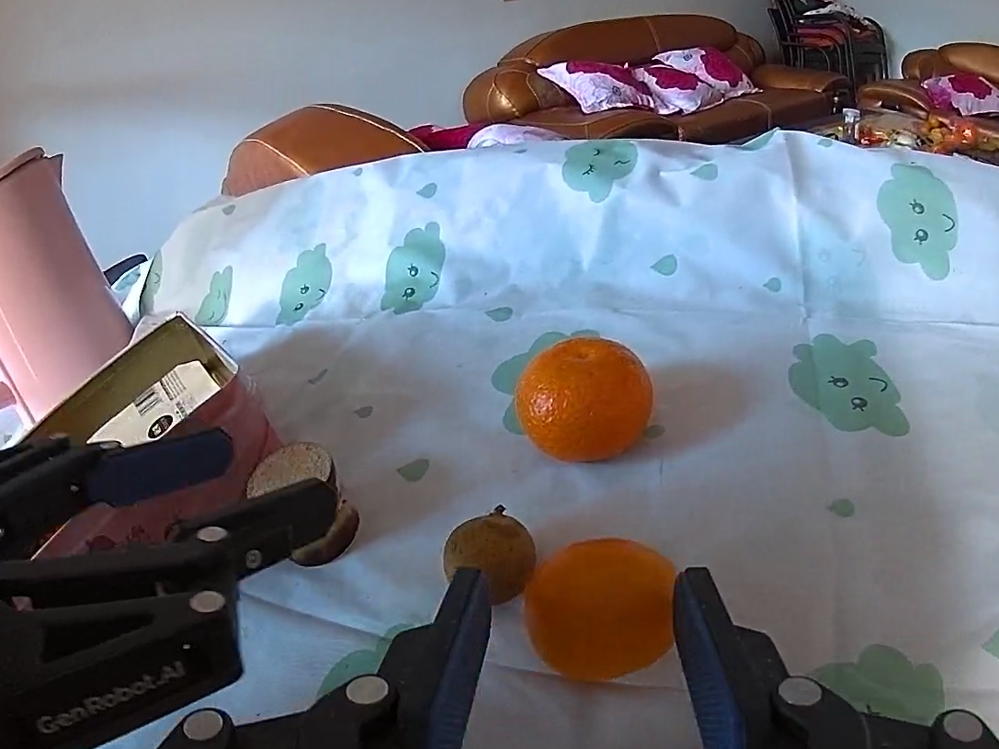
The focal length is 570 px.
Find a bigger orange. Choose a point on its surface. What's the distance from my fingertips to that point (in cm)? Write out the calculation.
Where the fingertips would meet: at (582, 593), depth ≈ 12.9 cm
Bigger orange: at (585, 400), depth ≈ 17.9 cm
Ahead = object depth - fingertip depth = 17.9 - 12.9 = 5.0 cm
Right of the fingertips ≈ 0.1 cm
Down from the fingertips ≈ -4.8 cm
Distance = sqrt(ahead^2 + right^2 + down^2) = sqrt(5.0^2 + 0.1^2 + (-4.8)^2) = 6.9 cm
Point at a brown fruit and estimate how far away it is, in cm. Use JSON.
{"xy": [493, 554], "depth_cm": 14.9}
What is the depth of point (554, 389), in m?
0.183
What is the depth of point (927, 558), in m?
0.142
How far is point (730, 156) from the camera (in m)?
0.265
